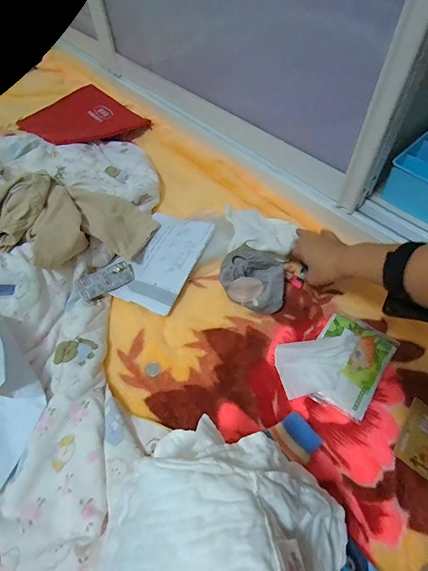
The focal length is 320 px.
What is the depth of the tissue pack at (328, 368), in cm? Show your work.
Opposite edges: (275, 347), (373, 395)
Actual size ~ 15.9 cm
Size in the image = sqrt((373 - 275)**2 + (395 - 347)**2) = 109 px
Depth = focal length * actual size / size in the image = 320 * 15.9 / 109 = 46.7 cm
